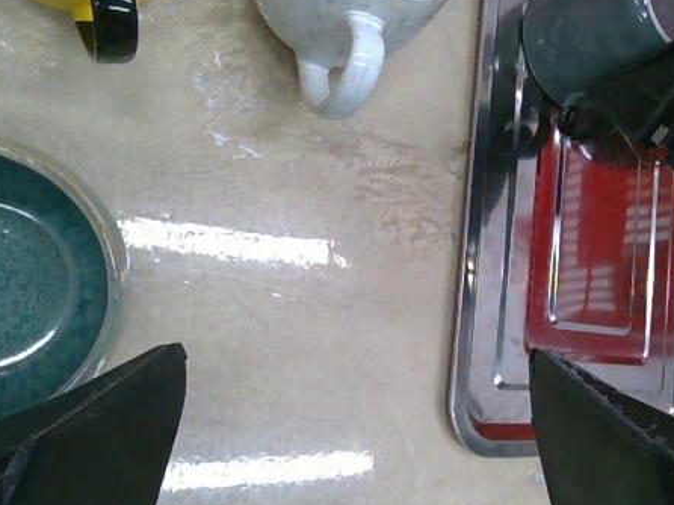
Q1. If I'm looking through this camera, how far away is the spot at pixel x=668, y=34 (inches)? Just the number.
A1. 12.8

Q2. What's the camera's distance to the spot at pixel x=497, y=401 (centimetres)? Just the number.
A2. 36.8

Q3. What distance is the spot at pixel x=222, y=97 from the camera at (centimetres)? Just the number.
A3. 30.3

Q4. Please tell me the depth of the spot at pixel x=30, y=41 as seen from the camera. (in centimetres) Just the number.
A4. 26.7

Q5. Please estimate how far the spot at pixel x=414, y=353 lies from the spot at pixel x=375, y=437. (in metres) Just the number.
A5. 0.053

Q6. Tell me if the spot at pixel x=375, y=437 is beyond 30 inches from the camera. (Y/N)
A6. N

